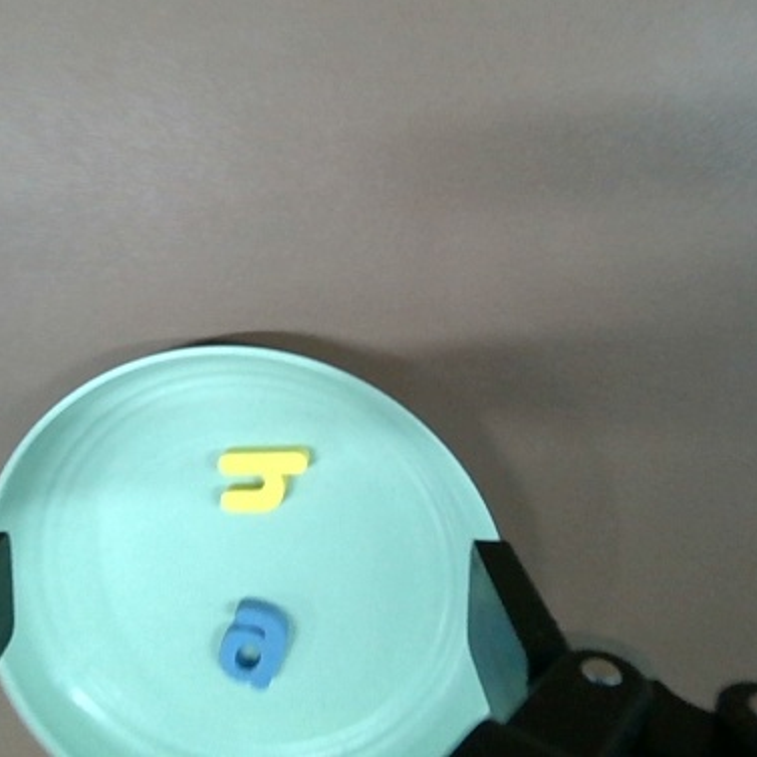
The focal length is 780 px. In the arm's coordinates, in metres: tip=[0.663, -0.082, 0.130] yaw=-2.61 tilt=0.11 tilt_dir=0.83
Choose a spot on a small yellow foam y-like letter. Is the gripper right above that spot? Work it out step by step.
Small yellow foam y-like letter: pixel (270, 464)
Where the gripper would land: (300, 407)
Gap right in the image ≈ -0.012 m
Gap up in the image ≈ -0.021 m
Image right, in the arm's axes = (cos(yaw), sin(yaw)) = (cos(-2.61), sin(-2.61)) = (-0.862, -0.507)
Image up, in the arm's axes = (-sin(yaw), cos(yaw)) = (0.507, -0.862)
Move = gap right × image right + gap up × image up = -0.012 × (-0.862, -0.507) + (-0.021) × (0.507, -0.862) = (0.000, 0.024) m
New position = tip + move = (0.663, -0.082) + (0.000, 0.024) = (0.663, -0.058) m
Distance to move = √(0.000² + 0.024²) = 0.024 m
Lined up (within 0.02 m)? 0.024 ≥ 0.02, so no
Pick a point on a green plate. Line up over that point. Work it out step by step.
Green plate: pixel (135, 571)
Where the gripper would land: (300, 407)
Gap right in the image ≈ -0.069 m
Gap up in the image ≈ -0.071 m
Image right, in the arm's axes = (cos(yaw), sin(yaw)) = (cos(-2.61), sin(-2.61)) = (-0.862, -0.507)
Image up, in the arm's axes = (-sin(yaw), cos(yaw)) = (0.507, -0.862)
Move = gap right × image right + gap up × image up = -0.069 × (-0.862, -0.507) + (-0.071) × (0.507, -0.862) = (0.023, 0.096) m
New position = tip + move = (0.663, -0.082) + (0.023, 0.096) = (0.686, 0.014) m
Distance to move = √(0.023² + 0.096²) = 0.099 m
Lined up before moving (within 0.02 m)? 0.099 ≥ 0.02, so no
